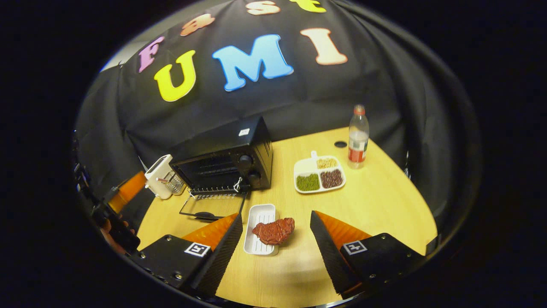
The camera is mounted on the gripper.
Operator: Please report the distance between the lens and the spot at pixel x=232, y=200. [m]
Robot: I'd say 0.410 meters.
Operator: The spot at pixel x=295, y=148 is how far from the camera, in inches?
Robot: Roughly 23.4 inches.
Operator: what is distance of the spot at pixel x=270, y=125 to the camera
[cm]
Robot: Somewhere near 63.4 centimeters.
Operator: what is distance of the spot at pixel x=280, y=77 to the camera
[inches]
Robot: 19.9 inches from the camera.
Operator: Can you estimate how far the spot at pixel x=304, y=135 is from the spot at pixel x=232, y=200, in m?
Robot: Roughly 0.472 meters.
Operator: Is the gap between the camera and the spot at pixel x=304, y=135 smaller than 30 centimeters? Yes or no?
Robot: No.
